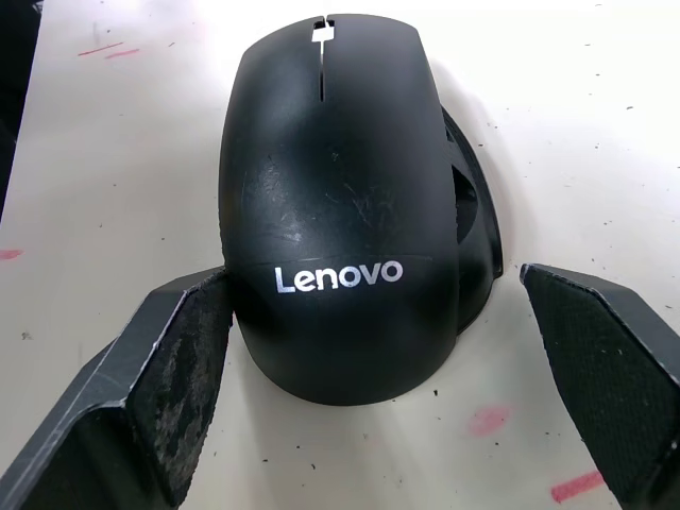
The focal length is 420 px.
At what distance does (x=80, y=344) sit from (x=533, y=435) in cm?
11.4

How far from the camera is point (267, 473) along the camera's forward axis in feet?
0.292

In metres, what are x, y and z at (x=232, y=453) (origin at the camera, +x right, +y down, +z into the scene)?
(-0.023, 0.045, 0.092)

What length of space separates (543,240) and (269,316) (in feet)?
0.244

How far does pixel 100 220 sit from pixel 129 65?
8.9cm

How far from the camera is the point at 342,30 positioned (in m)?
0.118

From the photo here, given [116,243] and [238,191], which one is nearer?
[238,191]

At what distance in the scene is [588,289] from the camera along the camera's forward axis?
75mm

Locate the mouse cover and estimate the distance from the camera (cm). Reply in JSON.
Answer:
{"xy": [335, 203], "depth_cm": 9.1}

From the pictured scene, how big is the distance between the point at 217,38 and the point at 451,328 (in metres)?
0.164

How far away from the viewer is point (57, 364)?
109mm

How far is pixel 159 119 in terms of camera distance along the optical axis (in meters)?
0.159

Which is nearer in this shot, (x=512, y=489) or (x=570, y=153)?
(x=512, y=489)

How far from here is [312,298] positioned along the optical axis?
3.43 inches

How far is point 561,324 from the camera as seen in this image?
0.277 ft

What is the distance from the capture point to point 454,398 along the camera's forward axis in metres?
0.092

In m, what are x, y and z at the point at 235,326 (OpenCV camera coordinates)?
(-0.027, 0.020, 0.109)
